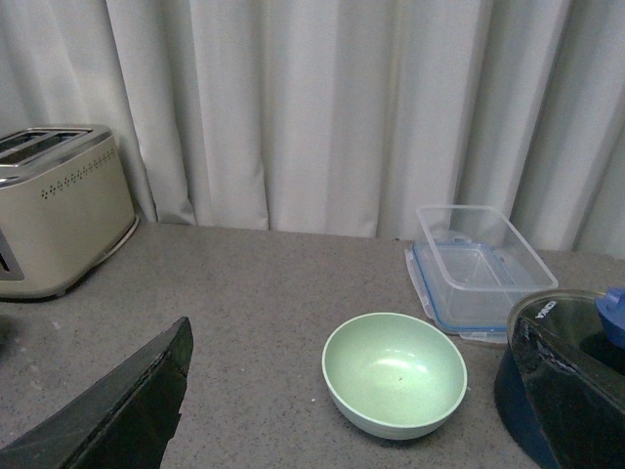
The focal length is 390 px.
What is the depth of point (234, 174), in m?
0.651
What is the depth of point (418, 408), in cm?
37.8
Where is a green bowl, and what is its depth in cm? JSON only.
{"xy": [394, 371], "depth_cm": 41.8}
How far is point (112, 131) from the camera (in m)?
0.650
